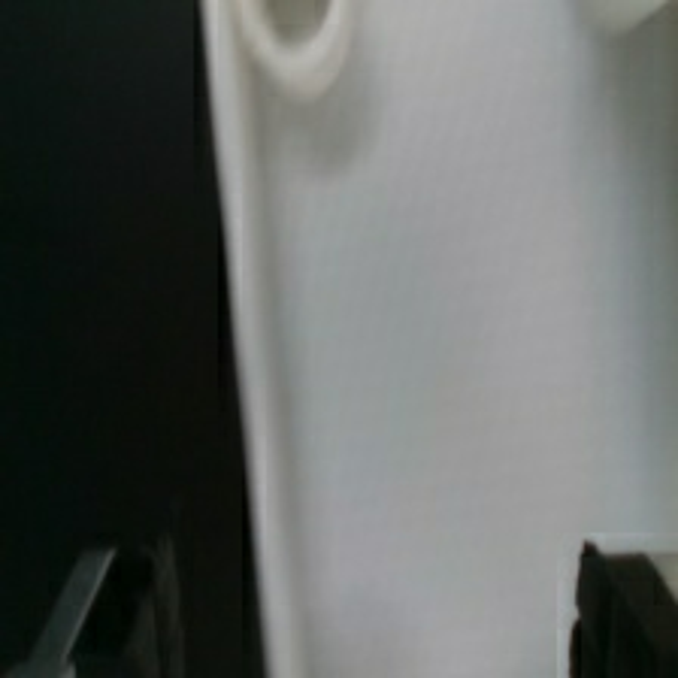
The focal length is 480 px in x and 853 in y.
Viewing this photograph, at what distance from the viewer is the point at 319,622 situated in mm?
174

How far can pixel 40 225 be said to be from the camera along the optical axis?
0.168 meters

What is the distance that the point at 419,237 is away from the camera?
0.536 feet

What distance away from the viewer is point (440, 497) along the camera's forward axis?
0.170 metres

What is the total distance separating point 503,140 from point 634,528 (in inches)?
3.46

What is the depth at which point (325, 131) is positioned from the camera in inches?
6.37

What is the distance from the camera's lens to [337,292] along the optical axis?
0.166 meters

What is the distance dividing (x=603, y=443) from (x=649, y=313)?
2.9cm

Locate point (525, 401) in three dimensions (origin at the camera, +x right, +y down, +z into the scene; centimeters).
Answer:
(6.3, 1.3, 16.6)

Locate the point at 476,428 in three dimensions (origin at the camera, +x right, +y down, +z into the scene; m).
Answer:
(0.046, 0.019, 0.167)

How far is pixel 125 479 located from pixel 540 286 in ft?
0.496

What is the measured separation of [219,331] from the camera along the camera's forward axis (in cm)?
16.8

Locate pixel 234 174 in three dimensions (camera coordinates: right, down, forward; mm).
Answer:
(-37, -31, 163)

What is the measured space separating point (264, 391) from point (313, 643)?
5.5 centimetres

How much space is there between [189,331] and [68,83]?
6.3 centimetres

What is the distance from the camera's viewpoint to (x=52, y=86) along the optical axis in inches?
6.49

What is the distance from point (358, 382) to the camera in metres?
0.168

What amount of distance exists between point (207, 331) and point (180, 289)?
1.2 cm
